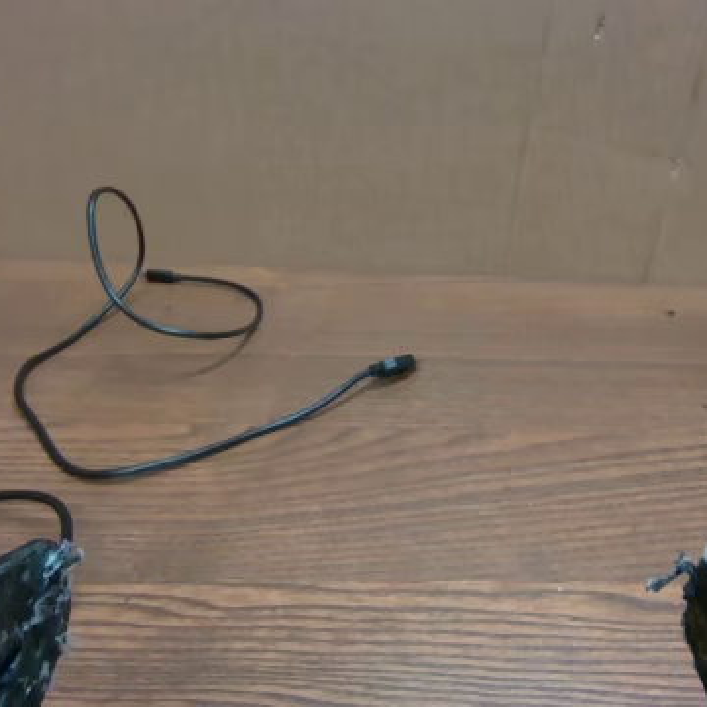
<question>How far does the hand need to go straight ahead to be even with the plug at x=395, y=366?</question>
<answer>about 33.3 cm</answer>
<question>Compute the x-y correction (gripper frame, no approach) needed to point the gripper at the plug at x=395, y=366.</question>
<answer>0.6 cm right, 13.5 cm down</answer>
